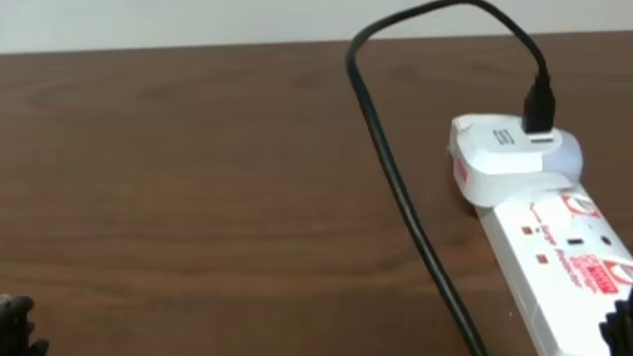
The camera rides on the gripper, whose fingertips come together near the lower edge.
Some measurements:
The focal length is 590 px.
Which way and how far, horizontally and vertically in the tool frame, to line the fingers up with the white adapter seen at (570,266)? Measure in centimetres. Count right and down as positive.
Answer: (+13.3, +11.5)
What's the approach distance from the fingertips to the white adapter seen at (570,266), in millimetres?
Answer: 174
